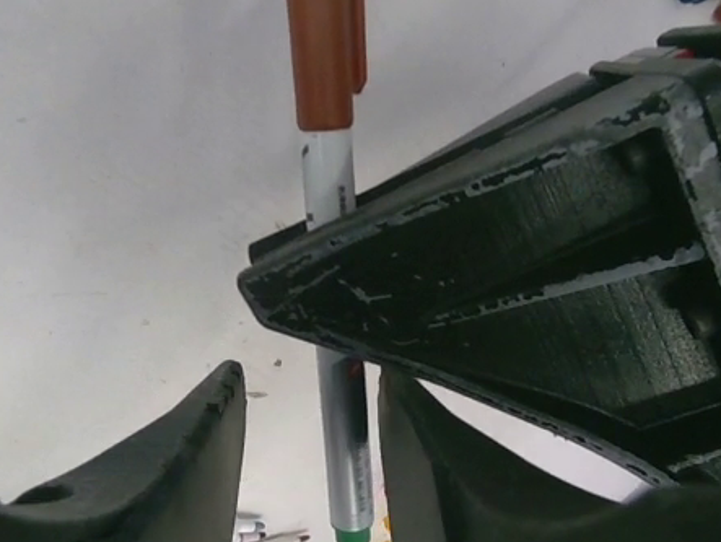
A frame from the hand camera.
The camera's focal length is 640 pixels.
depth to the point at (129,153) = 0.17 m
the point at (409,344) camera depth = 0.12 m
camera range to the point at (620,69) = 0.11 m
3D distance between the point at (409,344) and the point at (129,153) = 0.10 m
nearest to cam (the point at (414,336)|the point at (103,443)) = The point at (414,336)
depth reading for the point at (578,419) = 0.12 m
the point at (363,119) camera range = 0.21 m
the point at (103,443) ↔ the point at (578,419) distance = 0.17 m
